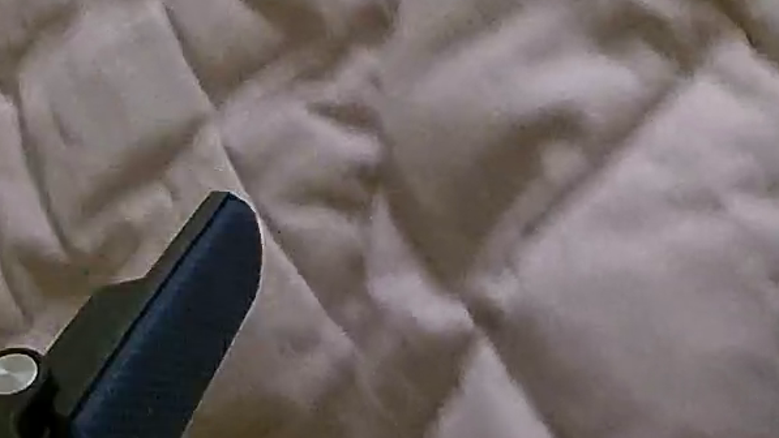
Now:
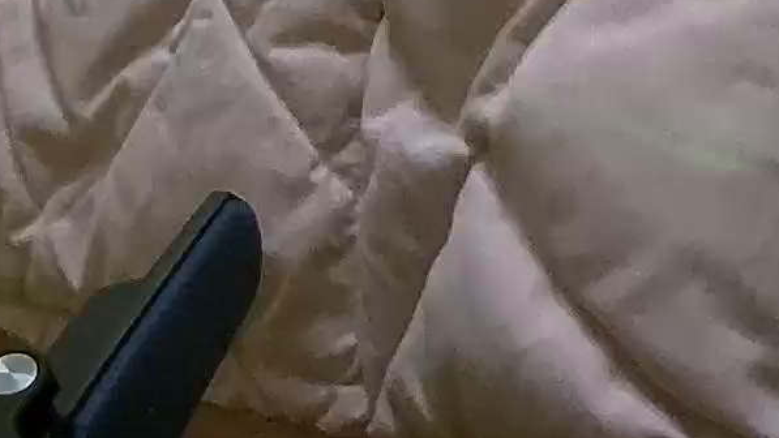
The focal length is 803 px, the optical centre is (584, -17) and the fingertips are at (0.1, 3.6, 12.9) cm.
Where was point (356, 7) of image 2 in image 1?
[359, 177]
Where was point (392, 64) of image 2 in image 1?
[394, 232]
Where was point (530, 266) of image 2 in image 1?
[540, 430]
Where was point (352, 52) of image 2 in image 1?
[355, 217]
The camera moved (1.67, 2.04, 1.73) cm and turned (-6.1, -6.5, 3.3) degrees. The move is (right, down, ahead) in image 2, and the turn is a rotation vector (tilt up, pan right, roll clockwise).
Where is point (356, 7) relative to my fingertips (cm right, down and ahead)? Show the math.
Same point in image 1: (359, 177)
Lens distortion: small
Without the rotation = (359, 177) rotated by (6.1, 6.5, -3.3) degrees = (467, 94)
Shift in x = 467 − 356 = 111 px
Pixels from centre = 467 − 584 = -117 px
Depth = (focal length × move right − pixels from centre × move ahead) / shift = (803 × 1.67 − (-117) × 1.73) / 111 = (1341.01 − (-202.41)) / 111 = 1543.42 / 111 = 13.9 cm
Right of the camera ≈ -4.1 cm
Down from the camera ≈ 0.4 cm
From the fingertips = (right, down, depth) − fingertips = (-4.1, 0.4, 13.9) − (0.1, 3.6, 12.9) = (-4.2, -3.2, 1.0) cm
Between the fingers? no
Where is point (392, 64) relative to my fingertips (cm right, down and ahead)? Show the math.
Same point in image 1: (394, 232)
Lens distortion: significant, but it mostly cancels in the depth
Without the rotation = (394, 232) rotated by (6.1, 6.5, -3.3) degrees = (503, 145)
Shift in x = 503 − 392 = 111 px
Pixels from centre = 503 − 584 = -81 px
Depth = (focal length × move right − pixels from centre × move ahead) / shift = (803 × 1.67 − (-81) × 1.73) / 111 = (1341.01 − (-140.13)) / 111 = 1481.14 / 111 = 13.3 cm
Right of the camera = (x − centre x) × depth / focal length = (392 − 584) × 13.3 / 803 = -3.2 cm
Down from the camera = (y − centre y) × depth / focal length = (64 − (-17)) × 13.3 / 803 = 1.3 cm
From the fingertips = (right, down, depth) − fingertips = (-3.2, 1.3, 13.3) − (0.1, 3.6, 12.9) = (-3.3, -2.3, 0.4) cm
Between the fingers? no
